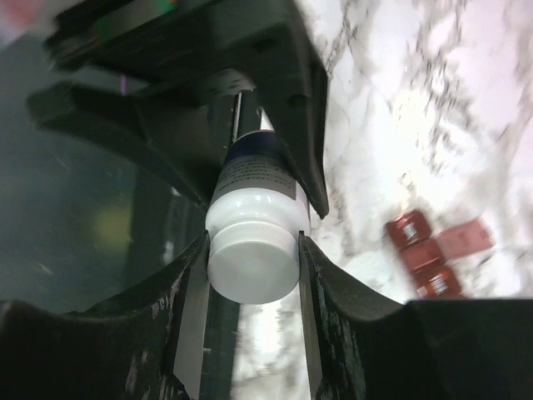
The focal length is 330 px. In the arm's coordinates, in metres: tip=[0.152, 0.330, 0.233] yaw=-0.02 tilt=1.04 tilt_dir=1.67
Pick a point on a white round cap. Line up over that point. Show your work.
White round cap: pixel (254, 258)
Spot straight below the gripper: (255, 245)
Offset right in the image ≈ 0.005 m
Offset up in the image ≈ -0.006 m
Image right, in the arm's axes = (cos(yaw), sin(yaw)) = (cos(-0.02), sin(-0.02)) = (1.000, -0.020)
Image up, in the arm's axes = (-sin(yaw), cos(yaw)) = (0.020, 1.000)
Move = offset right × image right + offset up × image up = 0.005 × (1.000, -0.020) + (-0.006) × (0.020, 1.000) = (0.005, -0.006) m
New position = tip + move = (0.152, 0.330) + (0.005, -0.006) = (0.157, 0.324) m
Distance to move = √(0.005² + (-0.006)²) = 0.008 m
Lined up already (within 0.02 m)? 0.008 < 0.02, so yes
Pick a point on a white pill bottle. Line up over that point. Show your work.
White pill bottle: pixel (258, 214)
Spot straight below the gripper: (255, 245)
Offset right in the image ≈ 0.006 m
Offset up in the image ≈ 0.012 m
Image right, in the arm's axes = (cos(yaw), sin(yaw)) = (cos(-0.02), sin(-0.02)) = (1.000, -0.020)
Image up, in the arm's axes = (-sin(yaw), cos(yaw)) = (0.020, 1.000)
Move = offset right × image right + offset up × image up = 0.006 × (1.000, -0.020) + 0.012 × (0.020, 1.000) = (0.006, 0.012) m
New position = tip + move = (0.152, 0.330) + (0.006, 0.012) = (0.158, 0.342) m
Distance to move = √(0.006² + 0.012²) = 0.013 m
Lined up already (within 0.02 m)? 0.013 < 0.02, so yes
